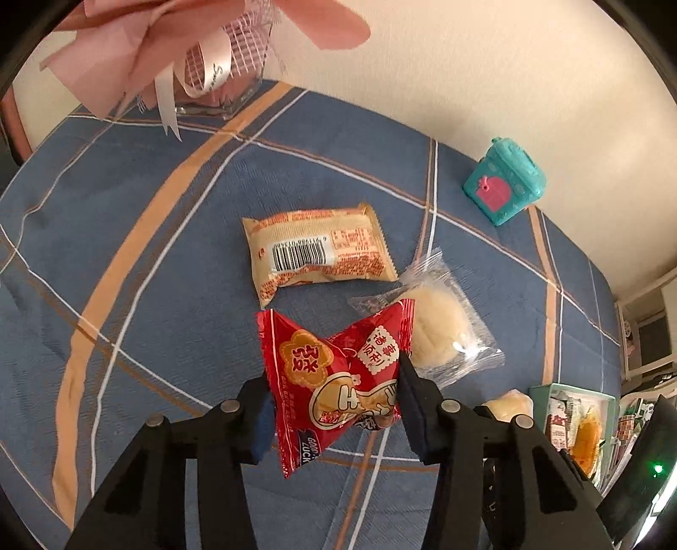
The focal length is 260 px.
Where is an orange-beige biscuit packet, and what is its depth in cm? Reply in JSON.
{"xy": [299, 247], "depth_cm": 15.3}
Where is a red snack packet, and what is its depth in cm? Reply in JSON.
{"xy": [339, 380], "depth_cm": 9.1}
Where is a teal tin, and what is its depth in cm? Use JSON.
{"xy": [506, 180], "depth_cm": 22.3}
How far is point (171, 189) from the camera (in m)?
0.18
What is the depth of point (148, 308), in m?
0.14
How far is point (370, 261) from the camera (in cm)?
17.0
